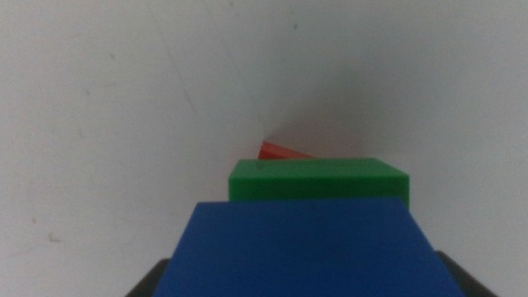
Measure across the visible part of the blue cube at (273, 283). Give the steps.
Actual size ≈ 5.5 cm
Endpoints: (159, 284), (455, 283)
Apparent size = √((455 - 159)² + (284 - 283)²) = 296 px
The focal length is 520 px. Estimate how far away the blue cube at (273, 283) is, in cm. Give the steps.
Depth = focal length × actual size / apparent size = 520 × 5.5 / 296 = 9.7 cm
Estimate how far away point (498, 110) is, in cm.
23.7
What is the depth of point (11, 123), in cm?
23.4
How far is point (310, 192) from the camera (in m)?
0.144
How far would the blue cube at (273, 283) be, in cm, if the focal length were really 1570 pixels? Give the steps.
Depth = focal length × actual size / apparent size = 1570 × 5.5 / 296 = 29.2 cm
